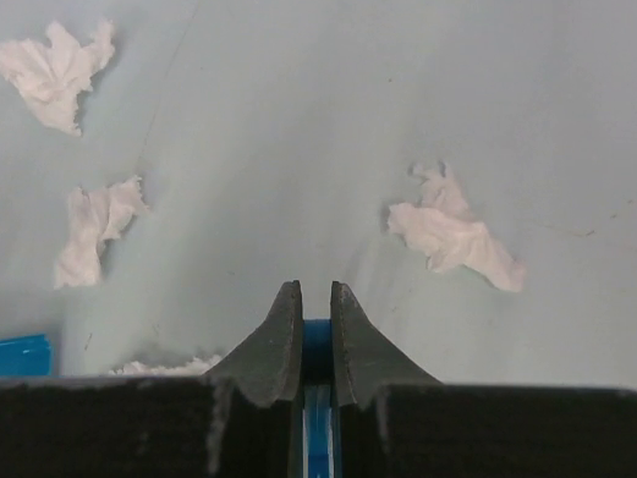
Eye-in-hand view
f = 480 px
How far does the surface at (171, 40) lie from the point of view of this shot, in inches? Answer in JSON.
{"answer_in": 13.8}
How far does the surface at (285, 212) lie from the point of view of this shot, in inches? Answer in JSON.
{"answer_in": 11.7}
How far does the surface at (613, 318) lie from the point of view of this shot, in inches? Answer in JSON.
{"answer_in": 10.4}
How far does the surface at (352, 379) lie from the point of view of this shot, in inches? Answer in JSON.
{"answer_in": 3.0}
How far does the surface at (379, 275) lie from the point of view of this shot, in inches? Answer in JSON.
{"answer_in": 11.0}
How far does the surface at (105, 385) lie from the point of view of this shot, in inches? Answer in JSON.
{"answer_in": 1.4}
Range to the surface at (451, 452), in inches? Answer in JSON.
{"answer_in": 1.3}
